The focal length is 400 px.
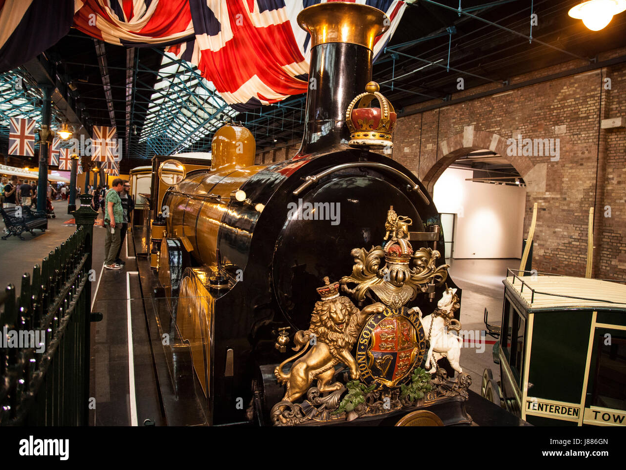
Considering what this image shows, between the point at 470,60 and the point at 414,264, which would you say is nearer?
the point at 414,264

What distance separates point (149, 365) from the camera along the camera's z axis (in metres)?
3.15

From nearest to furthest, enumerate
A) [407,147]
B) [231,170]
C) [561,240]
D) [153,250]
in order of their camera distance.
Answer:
[231,170], [153,250], [561,240], [407,147]

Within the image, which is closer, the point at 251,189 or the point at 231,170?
the point at 251,189

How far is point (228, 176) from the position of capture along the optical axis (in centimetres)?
434

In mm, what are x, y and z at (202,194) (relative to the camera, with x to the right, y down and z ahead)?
(-1188, -434, 4322)

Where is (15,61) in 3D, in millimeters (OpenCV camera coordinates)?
(-3152, -1834, 4283)

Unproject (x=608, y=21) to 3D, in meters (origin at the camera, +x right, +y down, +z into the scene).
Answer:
(3.39, -2.44, 4.63)

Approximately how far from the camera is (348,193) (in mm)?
2627

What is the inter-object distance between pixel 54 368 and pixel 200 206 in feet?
8.95

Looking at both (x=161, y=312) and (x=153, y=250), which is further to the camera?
(x=153, y=250)

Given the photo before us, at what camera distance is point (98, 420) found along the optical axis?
249 cm

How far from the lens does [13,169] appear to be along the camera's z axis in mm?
25595

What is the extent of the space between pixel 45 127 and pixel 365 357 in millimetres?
13402

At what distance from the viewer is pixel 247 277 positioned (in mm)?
2385

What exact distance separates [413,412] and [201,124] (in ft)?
70.2

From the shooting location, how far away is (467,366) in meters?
5.02

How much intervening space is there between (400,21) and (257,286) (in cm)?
799

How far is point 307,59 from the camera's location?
4914 millimetres

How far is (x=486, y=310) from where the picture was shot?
492cm

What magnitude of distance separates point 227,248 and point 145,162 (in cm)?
2184

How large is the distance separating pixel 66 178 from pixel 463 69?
35913mm

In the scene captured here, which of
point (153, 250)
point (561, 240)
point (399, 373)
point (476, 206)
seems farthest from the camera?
point (476, 206)
